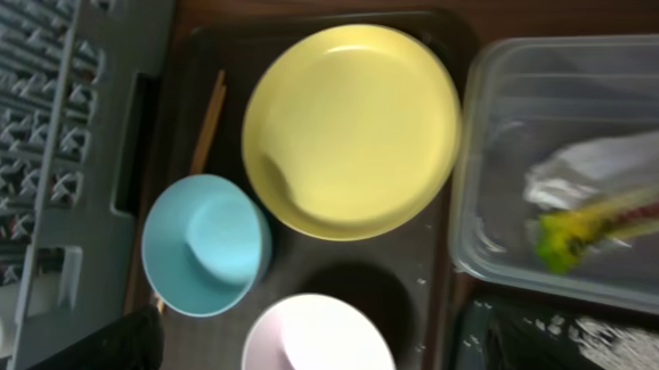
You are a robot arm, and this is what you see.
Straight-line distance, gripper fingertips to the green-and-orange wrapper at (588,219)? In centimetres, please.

22.2

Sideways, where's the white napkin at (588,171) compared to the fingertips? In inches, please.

7.1 right

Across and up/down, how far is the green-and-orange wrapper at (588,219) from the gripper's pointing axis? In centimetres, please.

17.1 right / 3.5 down

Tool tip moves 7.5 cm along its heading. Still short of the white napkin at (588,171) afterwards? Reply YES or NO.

YES

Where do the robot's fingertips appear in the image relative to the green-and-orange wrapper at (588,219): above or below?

below

